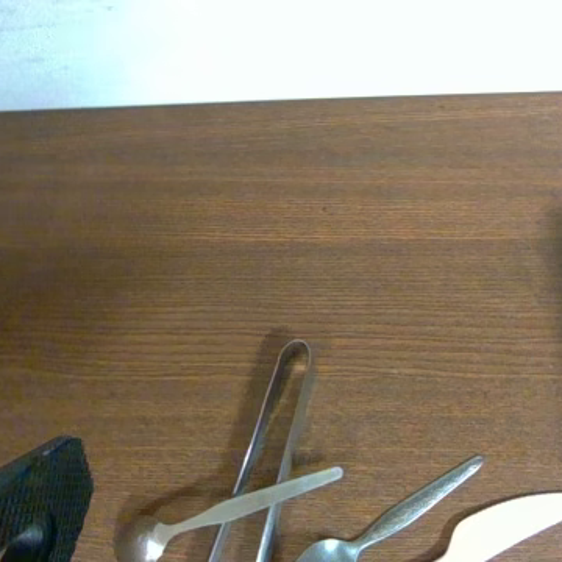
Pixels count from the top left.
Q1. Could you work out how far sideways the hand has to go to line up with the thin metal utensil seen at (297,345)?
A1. 24 millimeters left

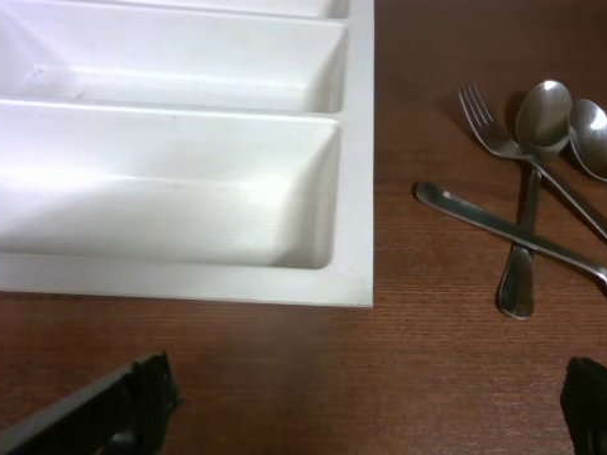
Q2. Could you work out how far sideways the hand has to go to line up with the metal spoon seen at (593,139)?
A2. 157 millimeters right

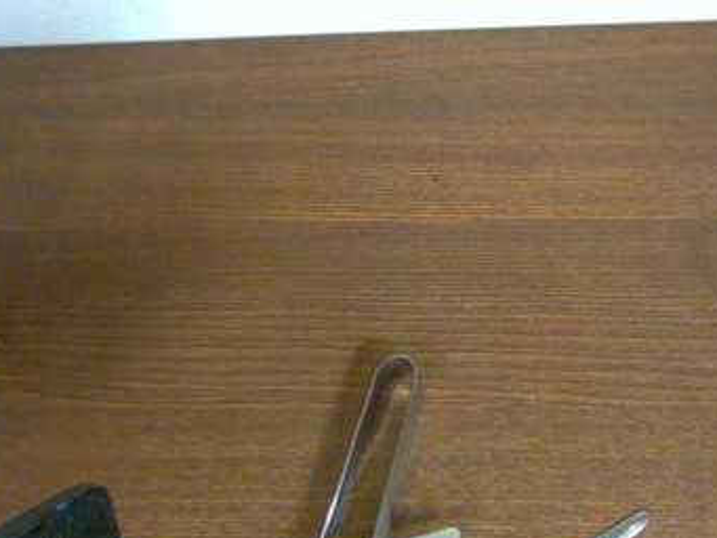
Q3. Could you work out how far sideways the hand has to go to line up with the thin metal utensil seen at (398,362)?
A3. 24 millimeters left

